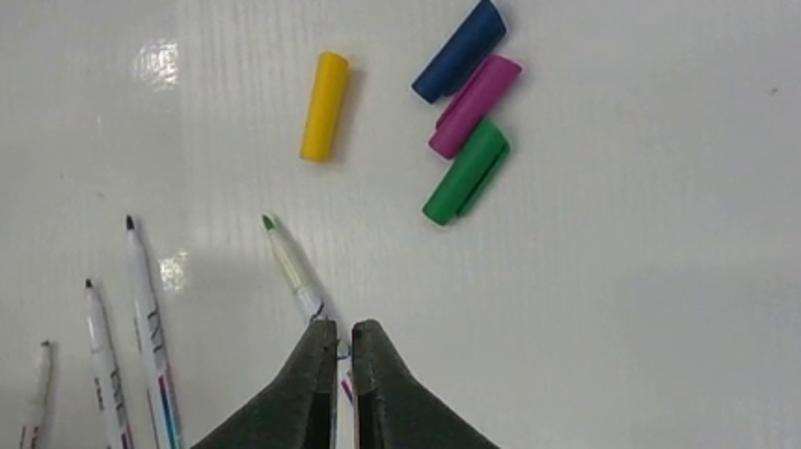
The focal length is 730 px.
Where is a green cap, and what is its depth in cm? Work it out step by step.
Pixel: (479, 159)
Edge pixels: (437, 223), (499, 130)
Size in the image = √((499 - 437)² + (223 - 130)²) = 112 px
True size ≈ 4.0 cm
Depth = focal length × true size / size in the image = 730 × 4.0 / 112 = 26.1 cm
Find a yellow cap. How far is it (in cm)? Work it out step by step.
Pixel: (330, 81)
Edge pixels: (314, 161), (336, 55)
Size in the image = √((336 - 314)² + (161 - 55)²) = 108 px
True size ≈ 4.1 cm
Depth = focal length × true size / size in the image = 730 × 4.1 / 108 = 27.7 cm
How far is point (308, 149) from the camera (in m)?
0.285
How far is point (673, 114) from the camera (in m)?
0.249
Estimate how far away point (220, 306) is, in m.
0.311
